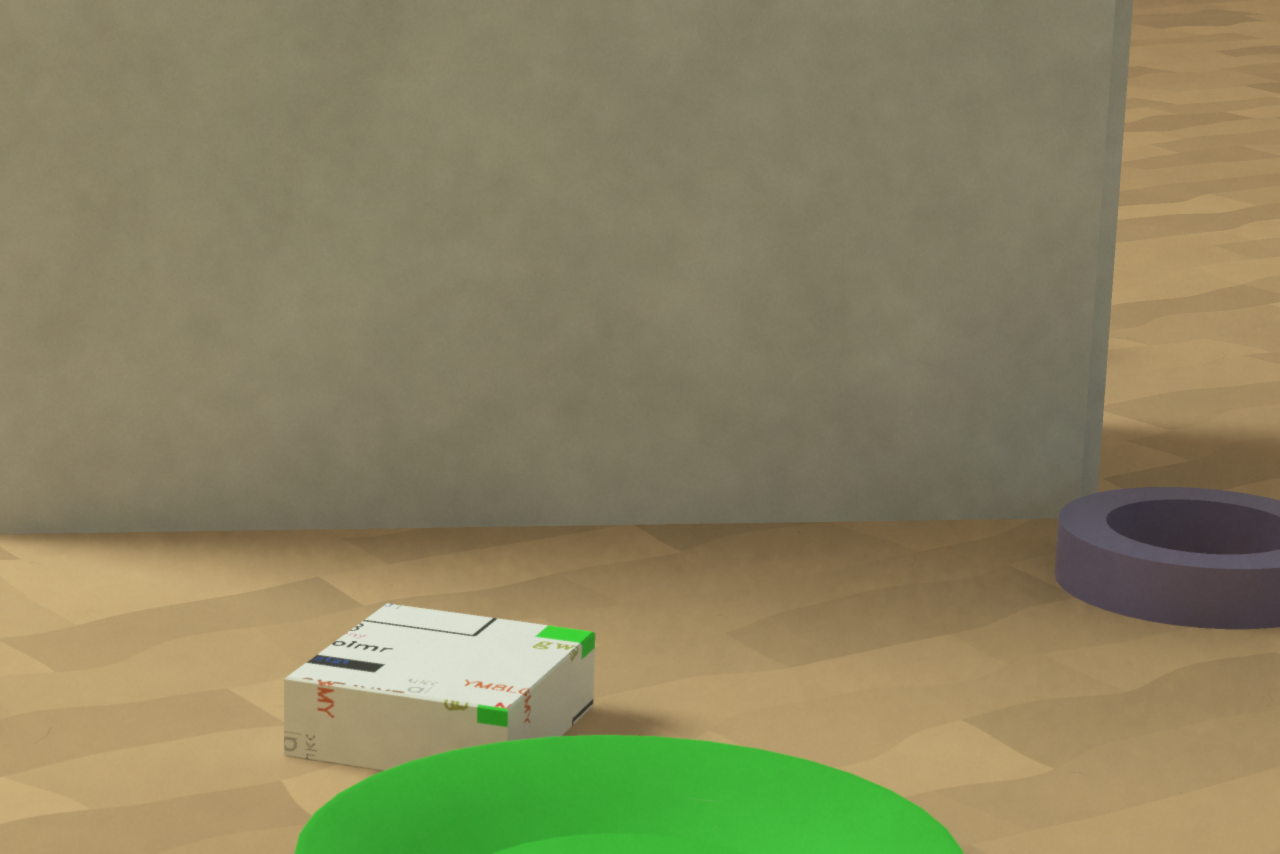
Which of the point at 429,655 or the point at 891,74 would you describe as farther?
the point at 891,74

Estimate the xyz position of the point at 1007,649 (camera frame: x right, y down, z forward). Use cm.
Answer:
(13.6, 8.2, 114.9)

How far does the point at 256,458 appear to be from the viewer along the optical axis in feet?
4.12

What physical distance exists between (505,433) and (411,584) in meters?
0.10

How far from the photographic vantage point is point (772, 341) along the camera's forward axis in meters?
1.28

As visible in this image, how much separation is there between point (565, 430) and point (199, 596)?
178 mm

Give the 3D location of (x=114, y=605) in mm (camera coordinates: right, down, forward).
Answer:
(-197, 67, 1165)

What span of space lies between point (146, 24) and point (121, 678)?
10.70 inches

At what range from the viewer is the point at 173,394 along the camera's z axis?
1.25 meters

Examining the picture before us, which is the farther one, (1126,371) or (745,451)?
(1126,371)

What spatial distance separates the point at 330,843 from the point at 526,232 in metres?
0.40

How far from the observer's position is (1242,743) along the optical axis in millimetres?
1060

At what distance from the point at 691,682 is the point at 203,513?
25.7 centimetres

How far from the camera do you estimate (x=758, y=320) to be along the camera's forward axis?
127.5 cm

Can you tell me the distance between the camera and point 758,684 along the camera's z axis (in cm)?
110.2

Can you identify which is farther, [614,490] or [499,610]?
[614,490]

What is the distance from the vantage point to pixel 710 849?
0.94 m

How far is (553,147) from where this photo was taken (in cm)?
124.3

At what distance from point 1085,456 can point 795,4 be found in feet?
0.77

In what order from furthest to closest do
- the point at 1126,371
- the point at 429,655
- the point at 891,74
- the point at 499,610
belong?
the point at 1126,371
the point at 891,74
the point at 499,610
the point at 429,655

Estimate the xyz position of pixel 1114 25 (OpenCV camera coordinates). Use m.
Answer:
(0.194, -0.164, 1.270)

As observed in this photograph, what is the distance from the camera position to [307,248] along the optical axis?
123.8 centimetres

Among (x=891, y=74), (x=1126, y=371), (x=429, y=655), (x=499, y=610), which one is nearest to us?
(x=429, y=655)
